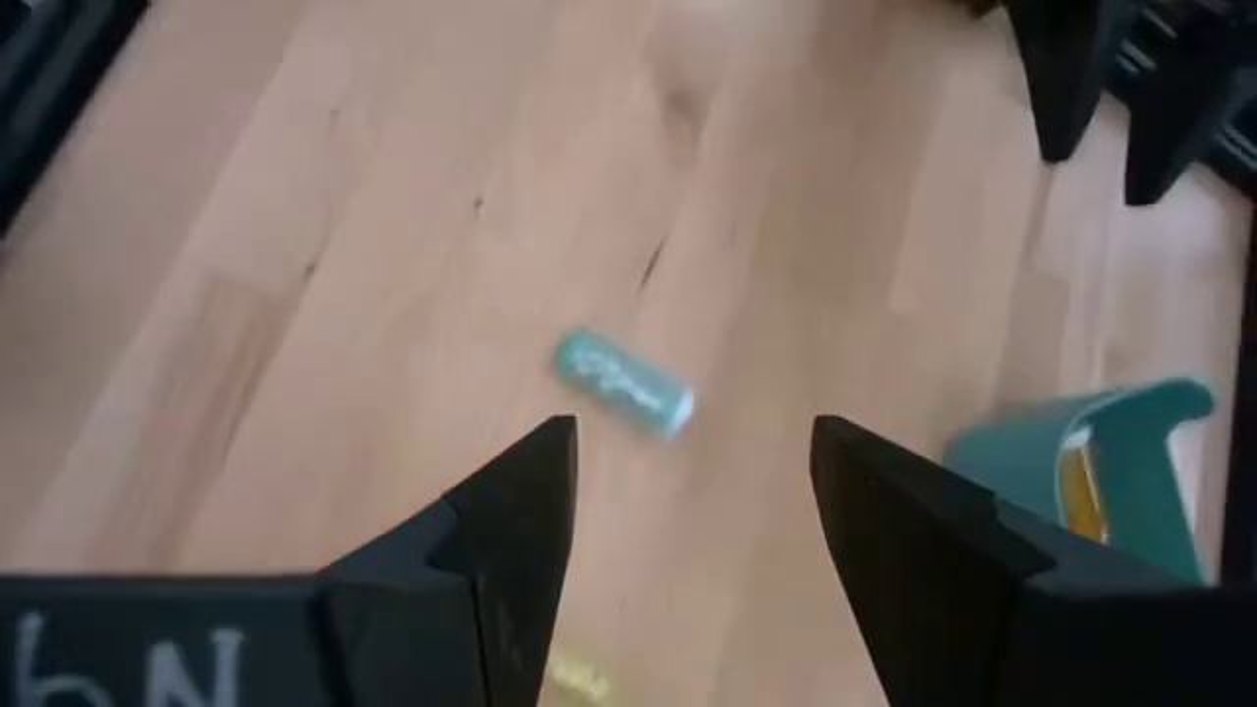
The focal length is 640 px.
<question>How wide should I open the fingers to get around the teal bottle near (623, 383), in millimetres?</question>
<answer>27 mm.</answer>
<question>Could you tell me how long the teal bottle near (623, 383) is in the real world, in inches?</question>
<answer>2.9 in.</answer>
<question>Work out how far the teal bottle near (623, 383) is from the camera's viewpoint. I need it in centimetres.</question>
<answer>29.3 cm.</answer>
